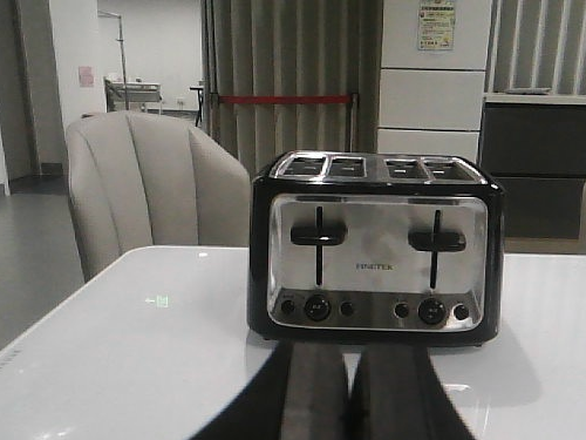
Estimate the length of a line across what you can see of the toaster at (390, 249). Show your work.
Physical size: about 25.0 cm
Edge pixels: (250, 244), (502, 254)
Size in pixels = sqrt((502 - 250)^2 + (254 - 244)^2) = 252 px
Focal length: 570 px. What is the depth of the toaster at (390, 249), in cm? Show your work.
Distance = focal length * physical size / size in pixels = 570 * 25.0 / 252 = 56.5 cm
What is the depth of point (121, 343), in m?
0.602
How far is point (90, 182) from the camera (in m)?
1.456
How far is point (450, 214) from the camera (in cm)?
55.6
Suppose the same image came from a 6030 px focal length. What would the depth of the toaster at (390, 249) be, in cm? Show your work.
Distance = focal length * physical size / size in pixels = 6030 * 25.0 / 252 = 598.2 cm
